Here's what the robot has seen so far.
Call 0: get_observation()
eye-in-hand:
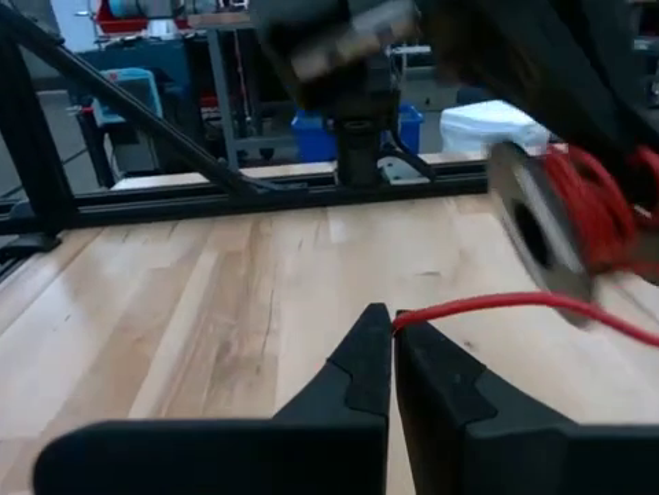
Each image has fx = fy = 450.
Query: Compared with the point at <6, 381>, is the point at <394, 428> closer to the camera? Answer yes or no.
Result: yes
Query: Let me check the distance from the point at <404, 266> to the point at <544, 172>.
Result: approx. 271mm
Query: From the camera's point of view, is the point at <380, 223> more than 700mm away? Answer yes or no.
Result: no
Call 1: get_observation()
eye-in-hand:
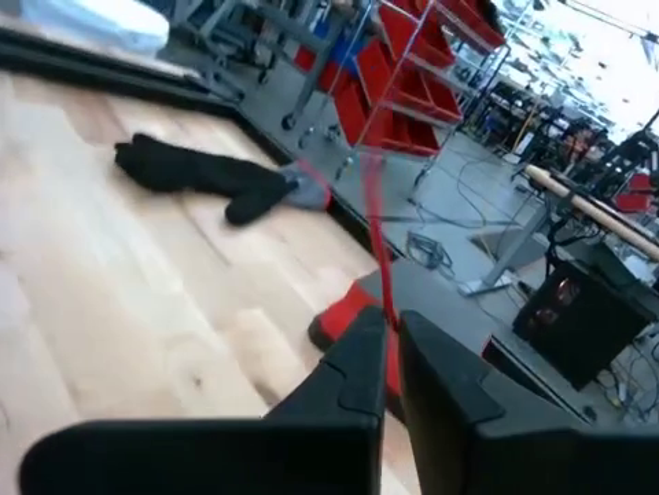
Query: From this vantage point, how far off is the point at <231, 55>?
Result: approx. 3468mm
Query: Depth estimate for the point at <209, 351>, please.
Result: approx. 264mm
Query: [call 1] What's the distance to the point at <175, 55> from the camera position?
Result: approx. 3325mm
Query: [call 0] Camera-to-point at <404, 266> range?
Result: approx. 395mm
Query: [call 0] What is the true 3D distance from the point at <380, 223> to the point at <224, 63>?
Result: approx. 2014mm
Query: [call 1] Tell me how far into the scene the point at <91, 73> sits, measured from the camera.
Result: approx. 483mm
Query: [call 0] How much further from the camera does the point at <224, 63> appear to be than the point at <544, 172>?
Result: approx. 2077mm
